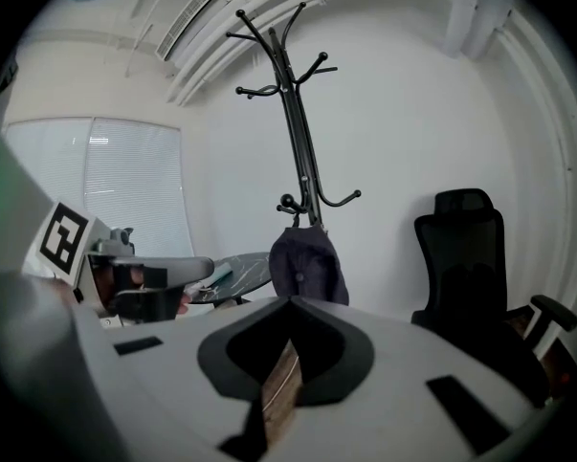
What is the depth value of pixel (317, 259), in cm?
25 centimetres

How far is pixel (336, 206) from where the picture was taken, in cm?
35 centimetres

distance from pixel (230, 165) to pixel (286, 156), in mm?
635 millimetres

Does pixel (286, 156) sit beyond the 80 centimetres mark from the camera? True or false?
True

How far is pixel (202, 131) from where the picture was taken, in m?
1.45 metres

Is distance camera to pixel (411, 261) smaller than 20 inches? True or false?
False

